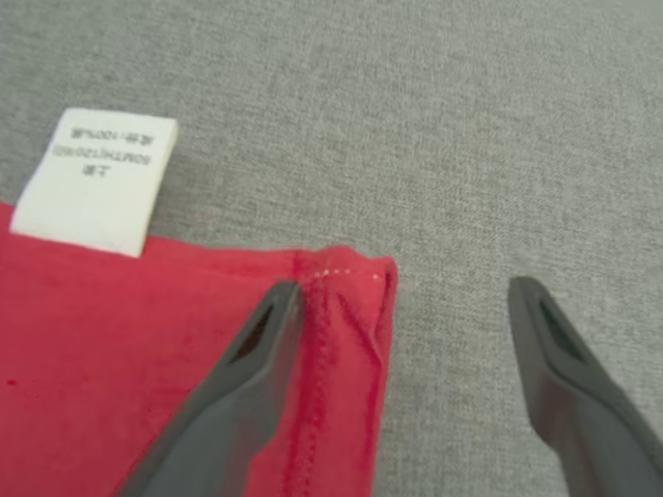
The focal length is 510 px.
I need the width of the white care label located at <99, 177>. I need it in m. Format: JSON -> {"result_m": 0.026}
